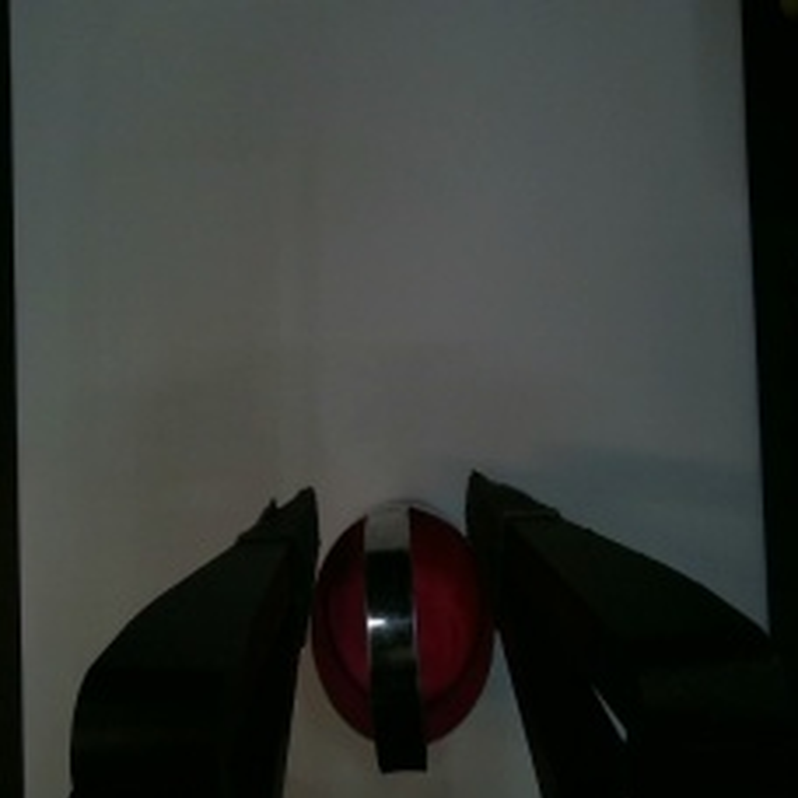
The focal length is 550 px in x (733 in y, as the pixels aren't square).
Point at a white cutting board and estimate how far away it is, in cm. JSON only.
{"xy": [365, 253], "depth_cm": 21.3}
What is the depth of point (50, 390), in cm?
22.3
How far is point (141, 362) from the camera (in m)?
0.220
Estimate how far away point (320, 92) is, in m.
0.217
